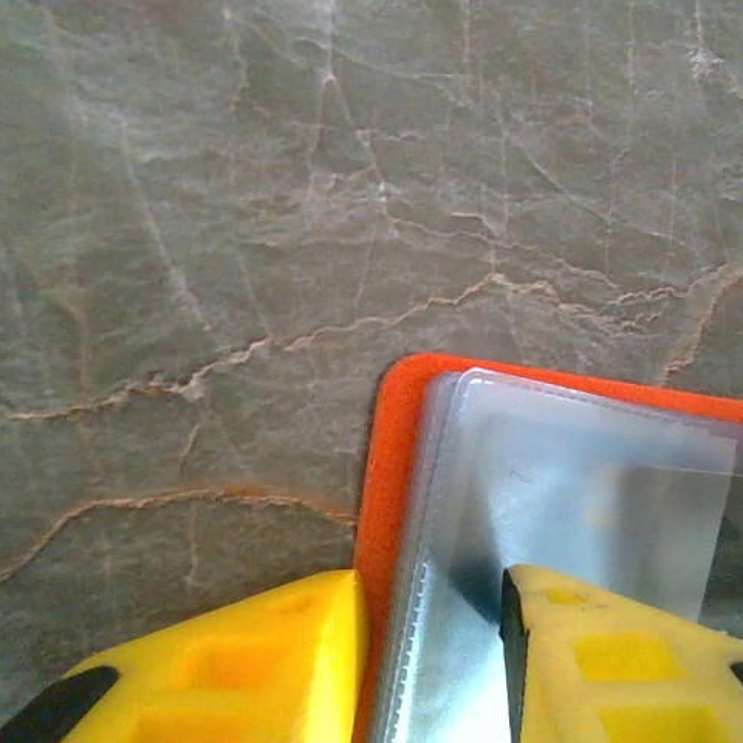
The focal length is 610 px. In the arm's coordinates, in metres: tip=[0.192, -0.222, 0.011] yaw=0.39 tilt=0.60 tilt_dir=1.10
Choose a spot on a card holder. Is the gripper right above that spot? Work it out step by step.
Card holder: pixel (393, 463)
Where the gripper would land: (438, 598)
Gap right in the picture ≈ -0.005 m
Gap up in the picture ≈ 0.022 m
Picture right, in the arm's axes = (cos(yaw), sin(yaw)) = (cos(0.39), sin(0.39)) = (0.925, 0.380)
Picture up, in the arm's axes = (-sin(yaw), cos(yaw)) = (-0.380, 0.925)
Move = gap right · picture right + gap up · picture up = -0.005 · (0.925, 0.380) + 0.022 · (-0.380, 0.925) = (-0.013, 0.018) m
Target = tip + move = (0.192, -0.222) + (-0.013, 0.018) = (0.179, -0.204) m
Length of the move = √((-0.013)² + 0.018²) = 0.022 m
Lined up (within 0.02 m)? 0.022 ≥ 0.02, so no
